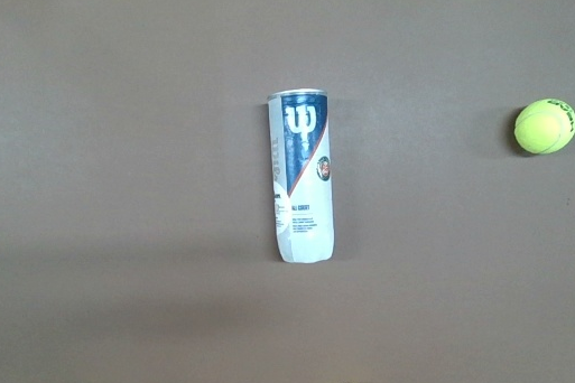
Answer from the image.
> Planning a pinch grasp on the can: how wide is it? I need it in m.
0.071
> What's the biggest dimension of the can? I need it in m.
0.208
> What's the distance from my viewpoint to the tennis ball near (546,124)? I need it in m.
0.523
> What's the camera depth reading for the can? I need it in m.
0.513
